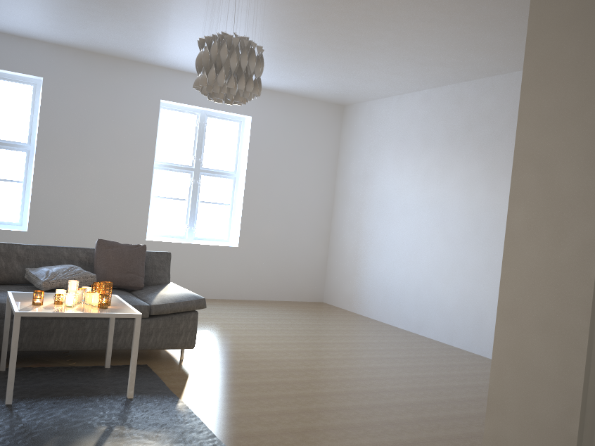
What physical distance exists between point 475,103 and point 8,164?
517 cm

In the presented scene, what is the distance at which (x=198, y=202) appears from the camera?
8138 millimetres

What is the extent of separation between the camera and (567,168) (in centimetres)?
75

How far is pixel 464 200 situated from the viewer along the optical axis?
646cm

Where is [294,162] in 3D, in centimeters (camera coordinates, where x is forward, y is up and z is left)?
(849, 83, 4)

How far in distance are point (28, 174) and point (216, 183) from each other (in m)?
2.26

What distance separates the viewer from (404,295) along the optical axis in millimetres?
7200

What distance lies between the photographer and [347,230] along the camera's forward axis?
8.43m

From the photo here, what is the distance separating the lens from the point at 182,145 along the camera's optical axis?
803cm

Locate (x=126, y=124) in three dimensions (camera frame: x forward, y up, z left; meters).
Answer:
(7.44, 1.17, 2.01)

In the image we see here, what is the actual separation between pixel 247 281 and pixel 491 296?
11.2ft

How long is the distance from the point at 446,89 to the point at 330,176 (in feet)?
7.81

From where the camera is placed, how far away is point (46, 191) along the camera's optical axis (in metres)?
7.08

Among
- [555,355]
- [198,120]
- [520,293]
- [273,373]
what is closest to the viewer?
[555,355]

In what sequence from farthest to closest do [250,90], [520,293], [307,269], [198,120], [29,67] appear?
1. [307,269]
2. [198,120]
3. [29,67]
4. [250,90]
5. [520,293]

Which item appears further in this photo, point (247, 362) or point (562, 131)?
point (247, 362)

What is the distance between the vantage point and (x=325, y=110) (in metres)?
8.66

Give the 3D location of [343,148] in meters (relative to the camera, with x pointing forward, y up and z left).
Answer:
(8.70, 1.04, -0.65)

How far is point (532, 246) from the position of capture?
0.79 metres

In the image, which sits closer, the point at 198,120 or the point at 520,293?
the point at 520,293

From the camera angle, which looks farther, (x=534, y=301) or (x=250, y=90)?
(x=250, y=90)

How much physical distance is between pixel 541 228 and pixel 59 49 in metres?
7.21

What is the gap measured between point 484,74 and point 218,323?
3689mm
